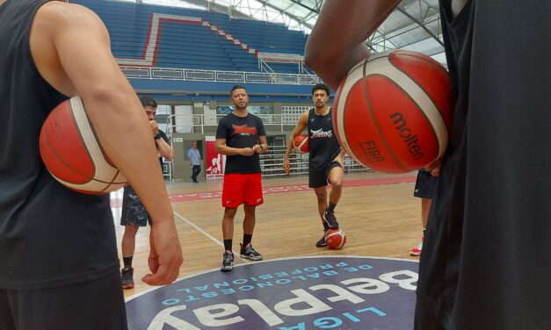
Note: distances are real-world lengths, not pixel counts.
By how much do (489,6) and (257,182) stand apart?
12.4 feet

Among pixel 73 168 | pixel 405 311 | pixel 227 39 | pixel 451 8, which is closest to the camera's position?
pixel 451 8

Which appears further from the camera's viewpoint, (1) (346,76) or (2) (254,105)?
(2) (254,105)

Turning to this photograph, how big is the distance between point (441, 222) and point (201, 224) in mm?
5885

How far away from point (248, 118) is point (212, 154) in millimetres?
12103

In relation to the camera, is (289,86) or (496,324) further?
(289,86)

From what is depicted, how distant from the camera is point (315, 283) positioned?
10.8ft

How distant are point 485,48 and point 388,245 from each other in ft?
13.7

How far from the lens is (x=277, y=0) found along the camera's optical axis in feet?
88.1

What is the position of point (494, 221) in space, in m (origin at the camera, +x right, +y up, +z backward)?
(0.33, -0.09, -0.60)

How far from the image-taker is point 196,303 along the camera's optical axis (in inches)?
117

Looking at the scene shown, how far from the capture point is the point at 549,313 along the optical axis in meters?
0.56

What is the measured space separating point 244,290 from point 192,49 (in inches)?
769

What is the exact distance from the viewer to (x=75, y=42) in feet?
3.05

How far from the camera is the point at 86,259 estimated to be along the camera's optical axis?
1039mm

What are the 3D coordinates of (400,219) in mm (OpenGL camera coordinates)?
(1911, -841, -6039)

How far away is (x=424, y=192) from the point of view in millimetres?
3883

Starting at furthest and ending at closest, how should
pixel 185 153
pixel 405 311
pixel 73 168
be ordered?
pixel 185 153
pixel 405 311
pixel 73 168

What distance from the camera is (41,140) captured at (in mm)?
1026

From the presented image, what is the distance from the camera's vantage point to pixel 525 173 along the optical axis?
22.2 inches

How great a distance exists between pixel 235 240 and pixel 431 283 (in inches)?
177

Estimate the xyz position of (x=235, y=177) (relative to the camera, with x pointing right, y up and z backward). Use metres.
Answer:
(-0.42, -0.14, -4.21)

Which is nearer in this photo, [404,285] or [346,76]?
[346,76]
